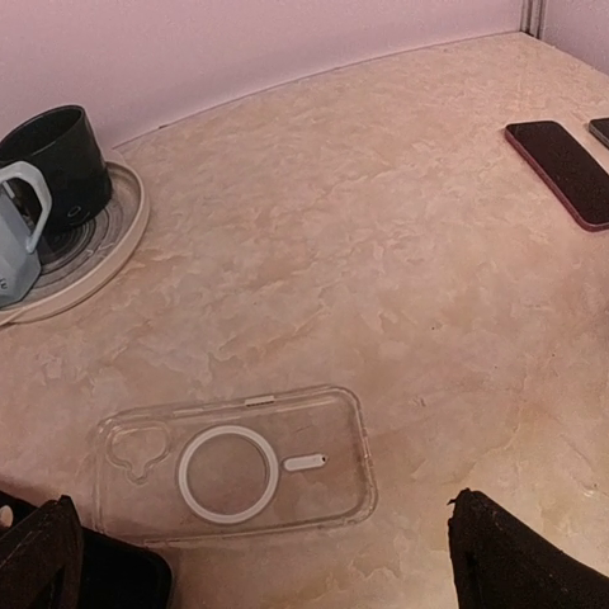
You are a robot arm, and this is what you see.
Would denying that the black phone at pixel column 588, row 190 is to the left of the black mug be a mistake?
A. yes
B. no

B

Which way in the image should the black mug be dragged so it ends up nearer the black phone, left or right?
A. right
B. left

A

